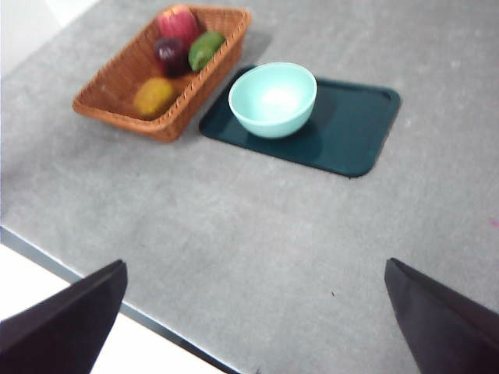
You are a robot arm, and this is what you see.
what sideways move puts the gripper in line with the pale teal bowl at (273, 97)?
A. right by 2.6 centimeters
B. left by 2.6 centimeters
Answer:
A.
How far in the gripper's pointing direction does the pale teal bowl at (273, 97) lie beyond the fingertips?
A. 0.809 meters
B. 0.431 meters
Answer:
B.
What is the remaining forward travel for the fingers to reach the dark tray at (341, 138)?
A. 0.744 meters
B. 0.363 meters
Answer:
B.
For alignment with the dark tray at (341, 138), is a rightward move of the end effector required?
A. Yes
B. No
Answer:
A.
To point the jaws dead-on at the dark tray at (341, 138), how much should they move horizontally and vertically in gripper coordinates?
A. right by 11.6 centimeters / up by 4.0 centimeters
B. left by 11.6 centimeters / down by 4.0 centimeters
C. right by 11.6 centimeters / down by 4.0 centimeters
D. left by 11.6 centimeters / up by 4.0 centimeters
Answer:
C.
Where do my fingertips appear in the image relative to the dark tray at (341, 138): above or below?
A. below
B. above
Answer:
A.
